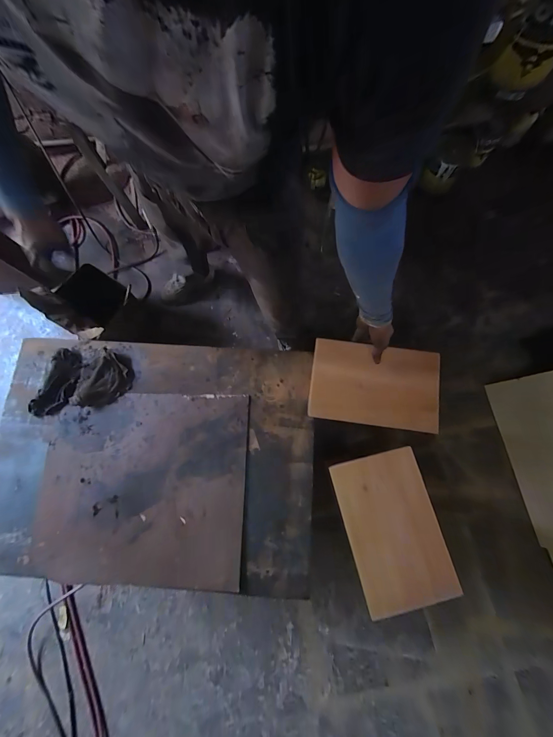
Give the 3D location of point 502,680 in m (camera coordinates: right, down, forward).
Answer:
(0.811, 1.122, 1.008)

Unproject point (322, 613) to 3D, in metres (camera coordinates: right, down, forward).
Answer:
(0.172, 0.926, 1.059)

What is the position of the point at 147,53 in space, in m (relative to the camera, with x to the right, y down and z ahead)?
(-0.086, -0.211, 0.188)

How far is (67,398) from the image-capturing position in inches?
31.67

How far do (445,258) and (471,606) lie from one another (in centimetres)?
156.2

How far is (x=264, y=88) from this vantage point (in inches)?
7.55

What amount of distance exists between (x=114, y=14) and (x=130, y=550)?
0.937 m

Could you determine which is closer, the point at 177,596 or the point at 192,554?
the point at 192,554

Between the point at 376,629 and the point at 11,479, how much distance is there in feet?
4.312

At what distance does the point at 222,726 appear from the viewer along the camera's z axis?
3.290 feet

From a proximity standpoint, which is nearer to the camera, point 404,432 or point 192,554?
point 192,554

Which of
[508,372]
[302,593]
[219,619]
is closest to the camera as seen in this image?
[302,593]

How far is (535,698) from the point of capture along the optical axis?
3.326 feet

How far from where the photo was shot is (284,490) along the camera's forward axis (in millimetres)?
756

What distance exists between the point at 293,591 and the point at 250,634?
58.2 centimetres

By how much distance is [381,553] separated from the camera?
0.634 meters

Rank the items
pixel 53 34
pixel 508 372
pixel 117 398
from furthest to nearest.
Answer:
pixel 508 372 → pixel 117 398 → pixel 53 34

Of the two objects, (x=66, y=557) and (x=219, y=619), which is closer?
(x=66, y=557)

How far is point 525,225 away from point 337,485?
190.9 centimetres

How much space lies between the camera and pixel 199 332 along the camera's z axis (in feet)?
4.292

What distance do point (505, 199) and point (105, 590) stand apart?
2.739 meters

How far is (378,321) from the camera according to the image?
0.586 meters

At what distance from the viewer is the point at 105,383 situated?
804 millimetres
